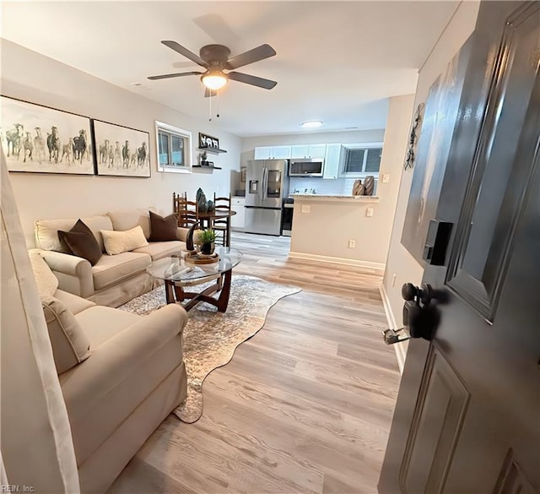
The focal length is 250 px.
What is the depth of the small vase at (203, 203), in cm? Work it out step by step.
Edge pixels: (201, 193), (203, 213)
Physical span ≈ 32.5 cm
Span in pixels = √((203 − 201)² + (213 − 193)²) = 20 px
Distance = focal length × physical span / span in pixels = 250 × 32.5 / 20 = 406.2 cm
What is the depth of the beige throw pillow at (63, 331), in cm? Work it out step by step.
Edge pixels: (44, 296), (62, 374)
Physical span ≈ 28.0 cm
Span in pixels = √((62 − 44)² + (374 − 296)²) = 80 px
Distance = focal length × physical span / span in pixels = 250 × 28.0 / 80 = 87.5 cm
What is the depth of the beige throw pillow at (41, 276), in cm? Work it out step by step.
Edge pixels: (37, 250), (51, 297)
Physical span ≈ 31.5 cm
Span in pixels = √((51 − 37)² + (297 − 250)²) = 49 px
Distance = focal length × physical span / span in pixels = 250 × 31.5 / 49 = 160.7 cm
